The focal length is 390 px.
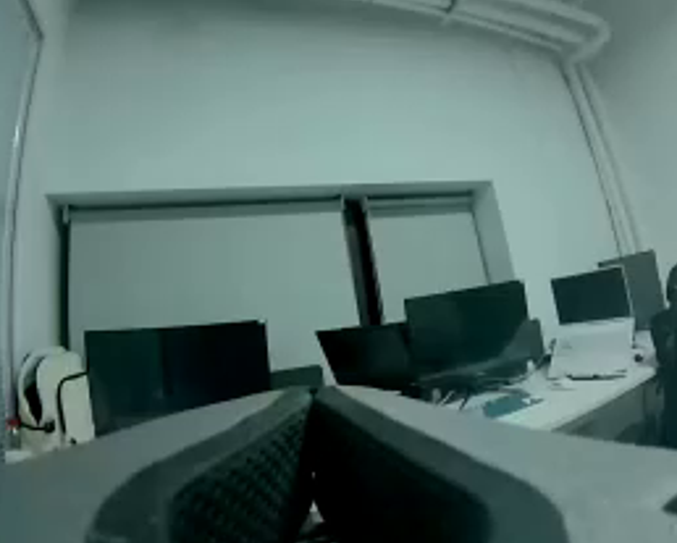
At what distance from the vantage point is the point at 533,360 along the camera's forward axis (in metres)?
1.827

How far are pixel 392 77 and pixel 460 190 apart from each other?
2.479 feet

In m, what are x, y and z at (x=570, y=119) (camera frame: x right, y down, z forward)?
(1.706, -1.036, 2.540)

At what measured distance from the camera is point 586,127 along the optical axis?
2569mm

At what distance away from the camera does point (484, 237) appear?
2259 millimetres

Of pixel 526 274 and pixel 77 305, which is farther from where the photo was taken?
pixel 526 274

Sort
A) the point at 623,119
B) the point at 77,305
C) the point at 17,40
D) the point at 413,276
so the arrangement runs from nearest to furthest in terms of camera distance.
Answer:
the point at 17,40 → the point at 77,305 → the point at 413,276 → the point at 623,119

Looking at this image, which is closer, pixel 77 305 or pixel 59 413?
pixel 59 413

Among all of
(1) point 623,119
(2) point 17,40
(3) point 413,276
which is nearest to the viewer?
(2) point 17,40

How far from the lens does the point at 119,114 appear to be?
4.961ft

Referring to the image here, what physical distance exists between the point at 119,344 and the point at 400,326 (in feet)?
3.048

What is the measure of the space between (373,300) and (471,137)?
1.082 m

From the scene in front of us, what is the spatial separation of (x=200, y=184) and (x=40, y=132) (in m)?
0.706

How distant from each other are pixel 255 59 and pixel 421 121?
95.2 cm

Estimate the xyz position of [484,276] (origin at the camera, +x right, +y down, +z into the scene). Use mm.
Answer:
(839, 44, 2264)

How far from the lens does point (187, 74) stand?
1645 mm

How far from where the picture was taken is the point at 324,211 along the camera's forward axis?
1.934 metres

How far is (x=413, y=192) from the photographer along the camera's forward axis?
2106 millimetres

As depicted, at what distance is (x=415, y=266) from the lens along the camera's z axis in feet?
6.937

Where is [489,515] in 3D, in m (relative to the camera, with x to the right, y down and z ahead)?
(0.023, 0.038, 0.057)

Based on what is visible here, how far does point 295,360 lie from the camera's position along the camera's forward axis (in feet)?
5.838

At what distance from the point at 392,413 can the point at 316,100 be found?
1963mm
